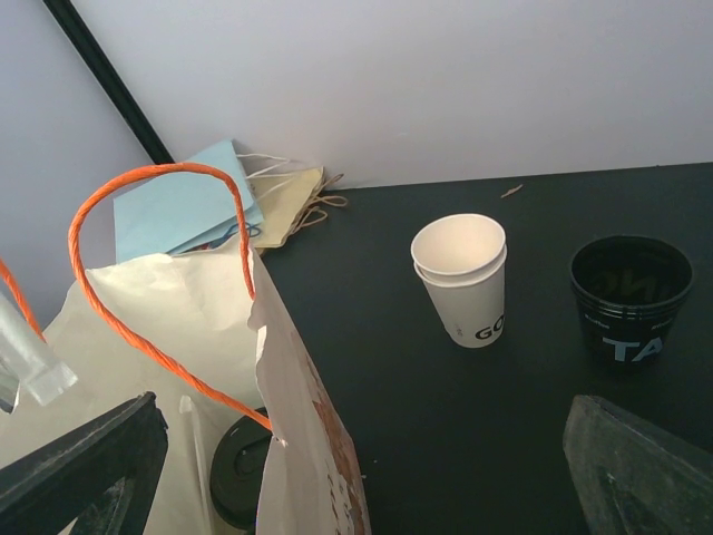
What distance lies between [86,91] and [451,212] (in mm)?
732

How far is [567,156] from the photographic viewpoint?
64.8 cm

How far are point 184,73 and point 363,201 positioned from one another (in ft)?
1.35

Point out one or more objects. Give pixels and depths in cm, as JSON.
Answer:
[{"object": "bag", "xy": [300, 445], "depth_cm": 18.7}, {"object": "black cup", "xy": [630, 295], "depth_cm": 41.0}]

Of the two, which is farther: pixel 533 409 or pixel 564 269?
pixel 564 269

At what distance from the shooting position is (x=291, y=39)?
0.68 meters

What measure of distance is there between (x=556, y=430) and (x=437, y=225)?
0.712 ft

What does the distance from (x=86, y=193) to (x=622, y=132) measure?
36.26 inches

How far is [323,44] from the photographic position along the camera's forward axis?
664mm

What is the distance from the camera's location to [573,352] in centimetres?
42.8

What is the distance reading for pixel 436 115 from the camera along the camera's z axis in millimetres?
679

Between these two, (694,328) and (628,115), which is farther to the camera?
(628,115)

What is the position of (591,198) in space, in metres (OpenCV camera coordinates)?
(0.322, -0.094, 0.583)

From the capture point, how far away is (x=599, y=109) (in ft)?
1.92

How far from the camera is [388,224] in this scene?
690 millimetres

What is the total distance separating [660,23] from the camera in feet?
1.64

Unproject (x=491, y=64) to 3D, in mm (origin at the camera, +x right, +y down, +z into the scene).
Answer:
(192, -282, 596)
